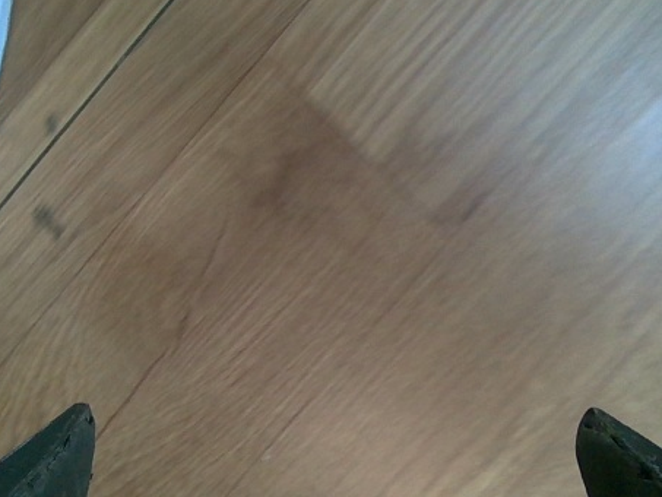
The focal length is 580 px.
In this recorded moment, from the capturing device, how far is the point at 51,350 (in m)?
0.21

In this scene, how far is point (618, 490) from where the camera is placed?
8.9cm

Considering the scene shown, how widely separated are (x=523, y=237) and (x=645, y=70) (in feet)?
0.27

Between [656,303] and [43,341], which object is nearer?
[43,341]

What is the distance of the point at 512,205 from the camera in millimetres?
244

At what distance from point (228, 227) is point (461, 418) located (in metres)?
0.13

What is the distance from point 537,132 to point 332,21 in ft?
0.30

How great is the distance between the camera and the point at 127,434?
21.6 centimetres

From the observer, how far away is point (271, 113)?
21.5 centimetres

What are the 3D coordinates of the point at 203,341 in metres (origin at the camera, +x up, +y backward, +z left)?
(-0.036, -0.219, 0.049)

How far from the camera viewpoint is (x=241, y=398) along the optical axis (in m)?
0.23

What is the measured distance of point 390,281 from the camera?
0.23 meters

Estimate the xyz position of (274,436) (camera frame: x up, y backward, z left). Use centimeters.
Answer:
(-7.7, -23.1, 2.3)

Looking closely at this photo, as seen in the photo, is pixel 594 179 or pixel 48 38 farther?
pixel 594 179

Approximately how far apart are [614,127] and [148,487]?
23.9 centimetres

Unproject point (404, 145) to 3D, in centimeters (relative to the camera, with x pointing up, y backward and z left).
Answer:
(3.9, -22.9, -2.8)

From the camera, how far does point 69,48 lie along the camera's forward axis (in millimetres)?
197

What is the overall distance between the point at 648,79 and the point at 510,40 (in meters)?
0.06

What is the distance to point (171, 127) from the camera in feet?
0.68

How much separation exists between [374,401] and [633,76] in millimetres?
169

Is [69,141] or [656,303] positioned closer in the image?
[69,141]
